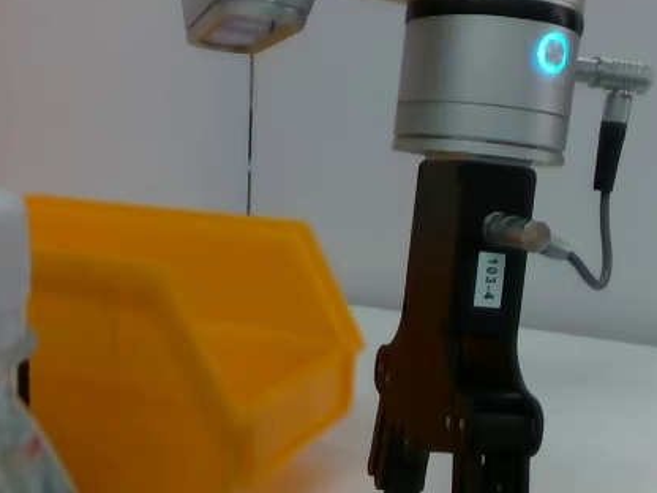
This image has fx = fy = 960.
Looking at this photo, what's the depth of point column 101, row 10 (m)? 0.670 meters
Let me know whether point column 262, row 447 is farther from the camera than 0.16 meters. Yes
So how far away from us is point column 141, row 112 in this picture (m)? 0.727 meters
